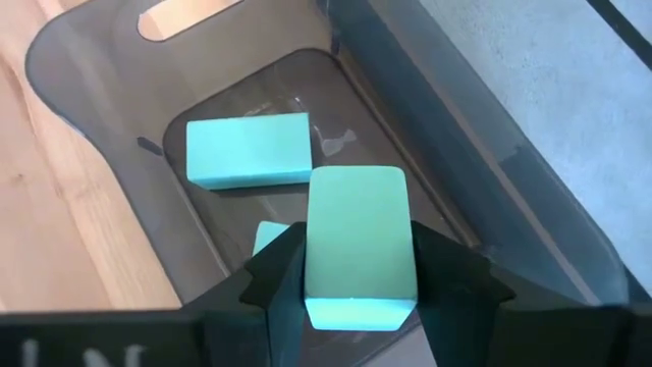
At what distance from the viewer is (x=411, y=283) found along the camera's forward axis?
8.7 cm

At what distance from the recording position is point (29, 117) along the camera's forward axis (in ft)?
0.658

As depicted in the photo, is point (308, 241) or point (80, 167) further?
point (80, 167)

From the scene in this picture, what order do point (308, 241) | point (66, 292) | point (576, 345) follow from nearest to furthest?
point (576, 345)
point (308, 241)
point (66, 292)

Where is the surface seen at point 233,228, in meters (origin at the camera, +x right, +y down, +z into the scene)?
(-0.049, 0.026, 0.187)

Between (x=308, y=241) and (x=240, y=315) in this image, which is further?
(x=308, y=241)

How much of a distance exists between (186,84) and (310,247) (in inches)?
6.36

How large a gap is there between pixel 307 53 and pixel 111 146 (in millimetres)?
133

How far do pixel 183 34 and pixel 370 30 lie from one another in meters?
0.121

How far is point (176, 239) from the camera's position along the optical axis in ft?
0.612

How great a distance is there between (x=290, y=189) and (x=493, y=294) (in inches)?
5.52

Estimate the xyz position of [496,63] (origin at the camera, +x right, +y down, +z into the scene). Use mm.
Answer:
(116, -78, 215)

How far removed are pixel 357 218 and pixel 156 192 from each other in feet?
0.472

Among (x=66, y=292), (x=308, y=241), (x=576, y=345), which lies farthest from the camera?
(x=66, y=292)

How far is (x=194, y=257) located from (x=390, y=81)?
0.495 feet

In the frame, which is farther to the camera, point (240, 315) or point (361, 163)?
point (361, 163)

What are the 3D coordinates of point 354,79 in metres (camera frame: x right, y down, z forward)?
(0.021, -0.064, 0.204)

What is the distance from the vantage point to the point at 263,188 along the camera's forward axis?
7.52 inches

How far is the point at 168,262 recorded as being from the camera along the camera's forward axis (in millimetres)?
184

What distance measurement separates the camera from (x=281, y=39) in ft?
0.698

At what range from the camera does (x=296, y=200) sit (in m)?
0.190

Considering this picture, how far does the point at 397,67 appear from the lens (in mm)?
184

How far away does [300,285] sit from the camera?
87 mm
